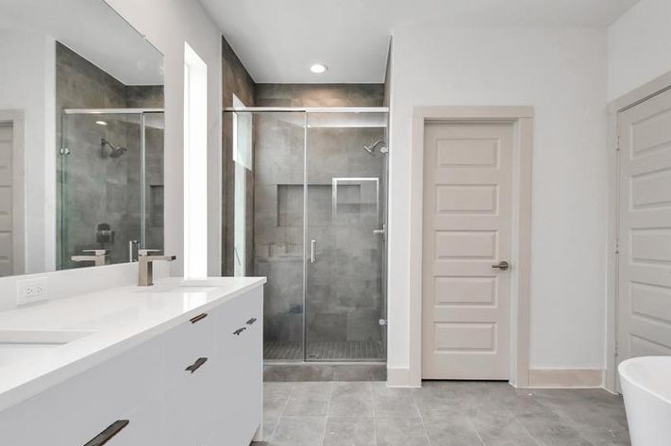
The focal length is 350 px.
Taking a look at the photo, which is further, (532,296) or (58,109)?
(532,296)

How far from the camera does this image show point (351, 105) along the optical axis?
12.6ft

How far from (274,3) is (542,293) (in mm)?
2888

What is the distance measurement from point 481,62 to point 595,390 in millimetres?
2646

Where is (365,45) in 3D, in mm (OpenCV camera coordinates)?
(270, -1500, 3022)

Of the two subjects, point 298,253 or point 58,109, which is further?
point 298,253

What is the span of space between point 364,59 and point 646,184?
8.00 ft

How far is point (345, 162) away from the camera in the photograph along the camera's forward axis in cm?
330

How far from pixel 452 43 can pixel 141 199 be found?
95.6 inches

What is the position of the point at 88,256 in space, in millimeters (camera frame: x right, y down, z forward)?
(-1023, 146, 1525)

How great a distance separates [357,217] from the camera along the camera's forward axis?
128 inches

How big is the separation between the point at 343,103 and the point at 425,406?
3.03 m

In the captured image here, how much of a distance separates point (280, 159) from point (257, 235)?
2.41ft

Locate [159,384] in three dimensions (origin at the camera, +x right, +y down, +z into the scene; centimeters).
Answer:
(-47, 44, 95)

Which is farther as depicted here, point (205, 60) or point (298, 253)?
point (298, 253)

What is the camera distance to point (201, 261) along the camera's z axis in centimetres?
271

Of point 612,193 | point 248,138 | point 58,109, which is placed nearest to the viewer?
point 58,109

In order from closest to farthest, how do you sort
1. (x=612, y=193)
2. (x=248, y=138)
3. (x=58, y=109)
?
(x=58, y=109), (x=612, y=193), (x=248, y=138)

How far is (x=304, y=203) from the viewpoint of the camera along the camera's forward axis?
10.7 feet

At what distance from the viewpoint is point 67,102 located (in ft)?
4.62

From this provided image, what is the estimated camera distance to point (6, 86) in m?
1.18

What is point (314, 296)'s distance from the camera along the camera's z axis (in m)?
3.24

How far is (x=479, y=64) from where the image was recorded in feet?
8.82
